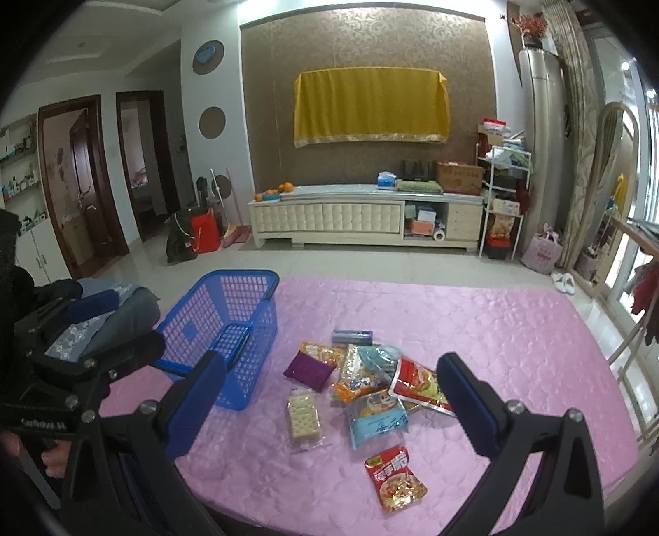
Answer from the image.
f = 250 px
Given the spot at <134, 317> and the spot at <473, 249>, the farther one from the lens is the spot at <473, 249>.
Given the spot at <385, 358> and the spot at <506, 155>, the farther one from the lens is the spot at <506, 155>.
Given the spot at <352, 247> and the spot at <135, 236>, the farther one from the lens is the spot at <135, 236>.
